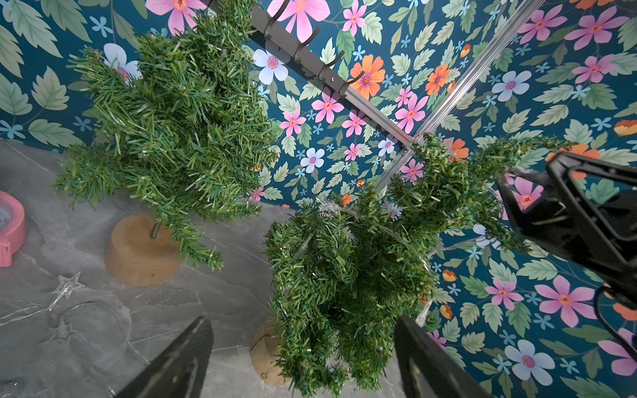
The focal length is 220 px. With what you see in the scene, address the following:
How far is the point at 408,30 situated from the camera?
573 mm

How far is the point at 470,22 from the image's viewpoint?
62.9cm

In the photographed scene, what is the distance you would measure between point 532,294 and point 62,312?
3.079 feet

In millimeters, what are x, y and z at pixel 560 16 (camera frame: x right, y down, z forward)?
(691, -473, 610)

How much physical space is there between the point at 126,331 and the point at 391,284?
34.9 centimetres

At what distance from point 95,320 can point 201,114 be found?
29.1 centimetres

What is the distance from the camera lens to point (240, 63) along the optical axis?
24.9 cm

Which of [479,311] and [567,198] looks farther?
[479,311]

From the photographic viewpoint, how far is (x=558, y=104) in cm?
58.3

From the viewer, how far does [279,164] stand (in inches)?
27.33

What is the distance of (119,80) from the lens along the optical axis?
219 millimetres

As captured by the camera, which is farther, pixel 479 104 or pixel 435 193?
pixel 479 104

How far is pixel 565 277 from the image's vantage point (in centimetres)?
53.5

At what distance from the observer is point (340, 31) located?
1.694 feet

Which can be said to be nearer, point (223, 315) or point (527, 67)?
point (223, 315)

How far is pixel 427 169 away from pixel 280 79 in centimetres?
45.2

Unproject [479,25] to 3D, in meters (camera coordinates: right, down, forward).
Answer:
(0.500, -0.478, 0.647)
